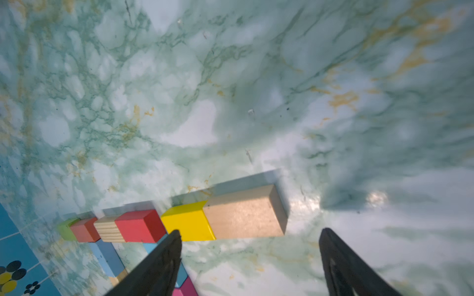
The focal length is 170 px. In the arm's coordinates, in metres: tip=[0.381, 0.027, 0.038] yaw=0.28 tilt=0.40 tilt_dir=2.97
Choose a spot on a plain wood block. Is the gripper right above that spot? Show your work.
Plain wood block: at (242, 214)
Spot straight below the gripper: (256, 218)
Gap right in the image ≈ -0.010 m
Gap up in the image ≈ 0.001 m
Image right, in the arm's axes = (cos(yaw), sin(yaw)) = (cos(0.28), sin(0.28)) = (0.961, 0.276)
Image up, in the arm's axes = (-sin(yaw), cos(yaw)) = (-0.276, 0.961)
Move = gap right × image right + gap up × image up = -0.010 × (0.961, 0.276) + 0.001 × (-0.276, 0.961) = (-0.010, -0.002) m
Target = tip + move = (0.381, 0.027) + (-0.010, -0.002) = (0.371, 0.025) m
Distance to move = √((-0.010)² + (-0.002)²) = 0.010 m
Lined up (within 0.02 m)? 0.010 < 0.02, so yes
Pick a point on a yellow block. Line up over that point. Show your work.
Yellow block: at (185, 218)
Spot straight below the gripper: (256, 218)
Gap right in the image ≈ -0.063 m
Gap up in the image ≈ -0.019 m
Image right, in the arm's axes = (cos(yaw), sin(yaw)) = (cos(0.28), sin(0.28)) = (0.961, 0.276)
Image up, in the arm's axes = (-sin(yaw), cos(yaw)) = (-0.276, 0.961)
Move = gap right × image right + gap up × image up = -0.063 × (0.961, 0.276) + (-0.019) × (-0.276, 0.961) = (-0.055, -0.036) m
Target = tip + move = (0.381, 0.027) + (-0.055, -0.036) = (0.326, -0.009) m
Distance to move = √((-0.055)² + (-0.036)²) = 0.066 m
Lined up before moving (within 0.02 m)? 0.066 ≥ 0.02, so no
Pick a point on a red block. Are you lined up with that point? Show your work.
Red block: at (140, 226)
Spot straight below the gripper: (256, 218)
Gap right in the image ≈ -0.125 m
Gap up in the image ≈ -0.049 m
Image right, in the arm's axes = (cos(yaw), sin(yaw)) = (cos(0.28), sin(0.28)) = (0.961, 0.276)
Image up, in the arm's axes = (-sin(yaw), cos(yaw)) = (-0.276, 0.961)
Move = gap right × image right + gap up × image up = -0.125 × (0.961, 0.276) + (-0.049) × (-0.276, 0.961) = (-0.107, -0.082) m
Target = tip + move = (0.381, 0.027) + (-0.107, -0.082) = (0.274, -0.055) m
Distance to move = √((-0.107)² + (-0.082)²) = 0.135 m
Lined up (within 0.02 m)? 0.135 ≥ 0.02, so no
